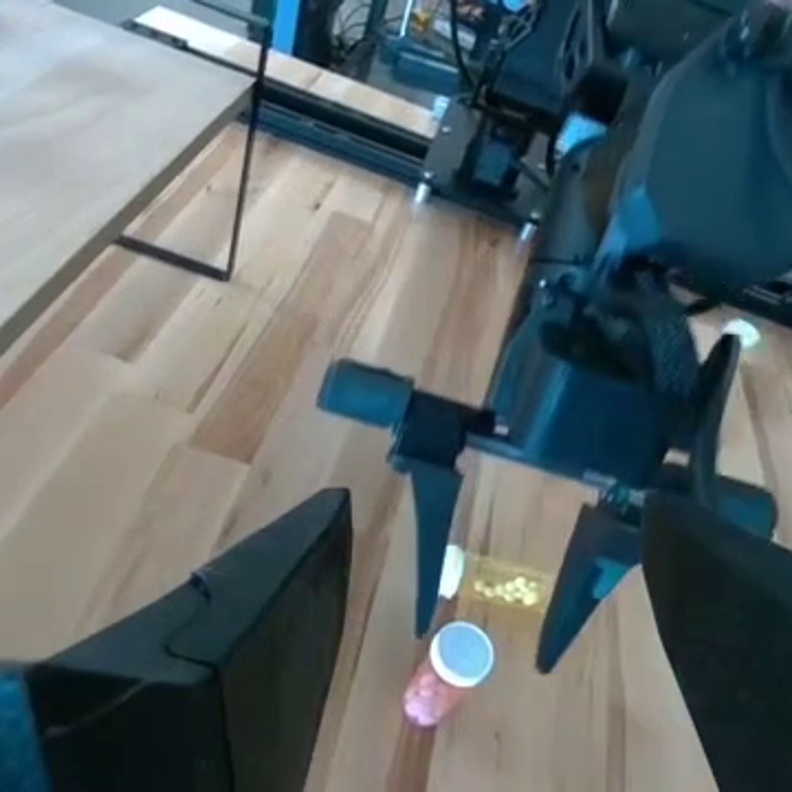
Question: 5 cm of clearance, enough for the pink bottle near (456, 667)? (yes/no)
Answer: Yes

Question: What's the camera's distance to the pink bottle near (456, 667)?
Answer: 29.6 cm from the camera.

